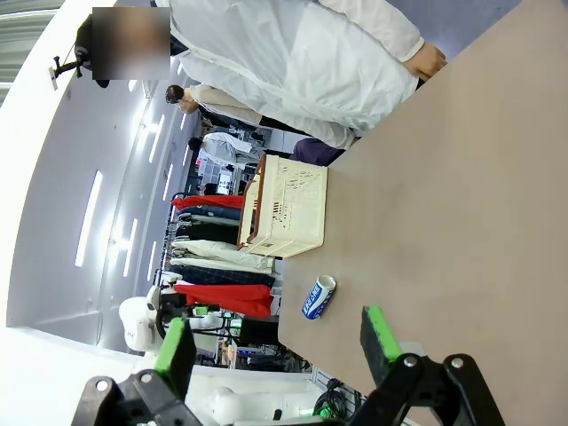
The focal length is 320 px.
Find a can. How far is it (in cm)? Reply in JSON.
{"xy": [317, 296], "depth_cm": 81.0}
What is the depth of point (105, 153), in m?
3.607
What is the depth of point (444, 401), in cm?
8.8
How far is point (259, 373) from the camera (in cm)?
218.4
